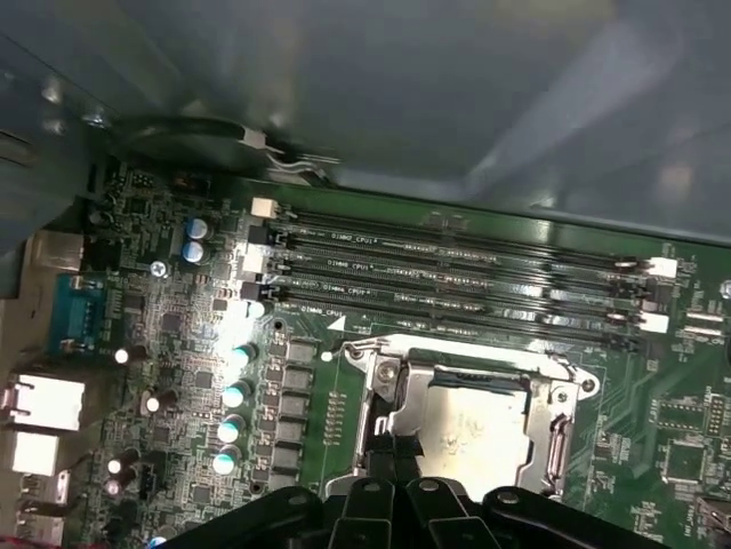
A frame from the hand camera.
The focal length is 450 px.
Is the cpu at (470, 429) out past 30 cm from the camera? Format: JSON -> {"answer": false}
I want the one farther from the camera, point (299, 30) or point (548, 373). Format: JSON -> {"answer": "point (548, 373)"}
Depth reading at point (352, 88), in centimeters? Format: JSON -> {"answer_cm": 9.6}
